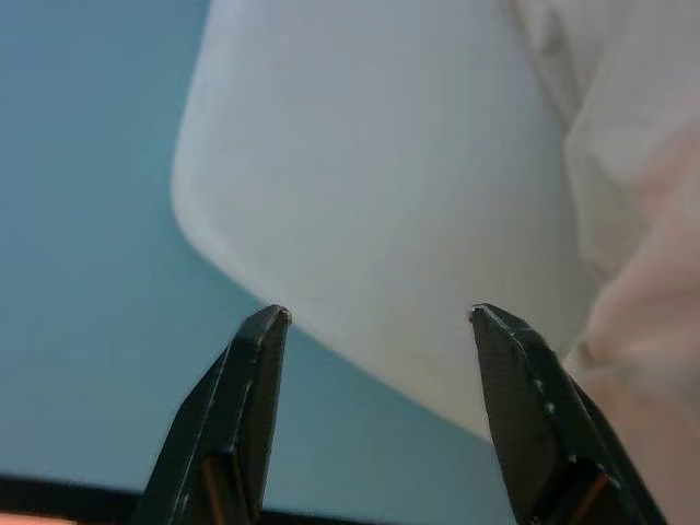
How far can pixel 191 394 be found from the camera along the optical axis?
0.076m

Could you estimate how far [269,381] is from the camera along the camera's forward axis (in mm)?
88

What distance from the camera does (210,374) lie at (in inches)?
3.14

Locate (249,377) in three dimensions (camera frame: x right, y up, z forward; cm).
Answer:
(-1.8, -2.1, 7.9)

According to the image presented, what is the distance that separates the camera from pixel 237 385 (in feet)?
0.252

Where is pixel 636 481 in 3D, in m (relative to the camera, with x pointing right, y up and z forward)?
(0.041, -0.032, 0.064)

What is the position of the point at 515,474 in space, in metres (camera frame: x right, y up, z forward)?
(0.031, -0.040, 0.084)

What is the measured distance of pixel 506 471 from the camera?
8.8cm

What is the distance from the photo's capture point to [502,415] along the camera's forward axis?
0.302 feet

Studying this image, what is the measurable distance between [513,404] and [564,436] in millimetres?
17

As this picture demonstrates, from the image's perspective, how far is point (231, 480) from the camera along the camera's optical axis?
70 millimetres

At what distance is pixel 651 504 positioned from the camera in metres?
0.063

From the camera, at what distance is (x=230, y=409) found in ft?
0.239
